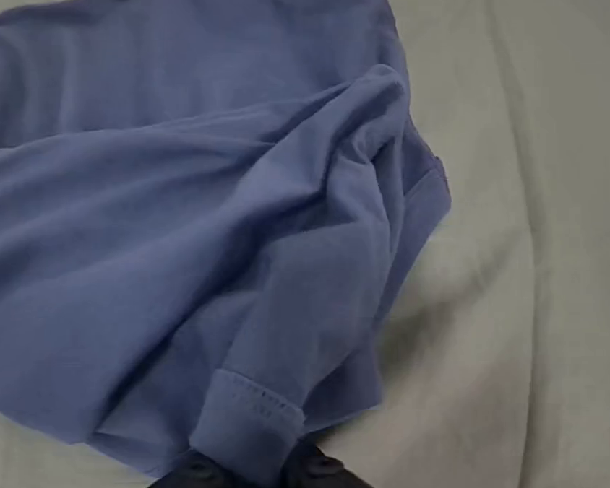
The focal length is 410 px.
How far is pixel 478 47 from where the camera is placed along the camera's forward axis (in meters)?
0.261

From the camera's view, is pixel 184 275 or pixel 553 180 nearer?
pixel 184 275

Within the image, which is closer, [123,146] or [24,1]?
[123,146]

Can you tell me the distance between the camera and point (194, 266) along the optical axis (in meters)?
0.131

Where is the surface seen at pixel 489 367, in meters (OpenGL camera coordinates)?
(0.067, -0.042, -0.134)

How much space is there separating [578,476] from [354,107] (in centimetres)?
15.9

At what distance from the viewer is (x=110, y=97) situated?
0.653ft

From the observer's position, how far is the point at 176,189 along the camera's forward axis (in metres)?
0.156

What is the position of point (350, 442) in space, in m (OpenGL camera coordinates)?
(0.016, -0.062, -0.118)

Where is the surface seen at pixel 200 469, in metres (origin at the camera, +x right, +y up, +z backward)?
(-0.024, -0.053, -0.085)

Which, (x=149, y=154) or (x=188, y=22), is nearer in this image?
(x=149, y=154)

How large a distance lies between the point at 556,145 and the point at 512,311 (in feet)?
0.381

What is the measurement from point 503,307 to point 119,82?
0.222 metres

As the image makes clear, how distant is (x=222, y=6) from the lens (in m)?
0.227

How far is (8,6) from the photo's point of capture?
14.81 inches

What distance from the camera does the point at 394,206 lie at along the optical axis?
14.5 cm

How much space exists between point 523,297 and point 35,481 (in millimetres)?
194

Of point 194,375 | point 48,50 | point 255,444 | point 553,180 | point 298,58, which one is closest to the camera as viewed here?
point 255,444

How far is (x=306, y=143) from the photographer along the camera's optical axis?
0.470 feet

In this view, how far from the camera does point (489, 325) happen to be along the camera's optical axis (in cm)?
14.3

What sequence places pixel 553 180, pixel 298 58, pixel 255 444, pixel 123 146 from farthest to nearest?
pixel 298 58 > pixel 553 180 > pixel 123 146 > pixel 255 444

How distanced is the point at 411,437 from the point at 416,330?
0.124 ft

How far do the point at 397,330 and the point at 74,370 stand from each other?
112 millimetres
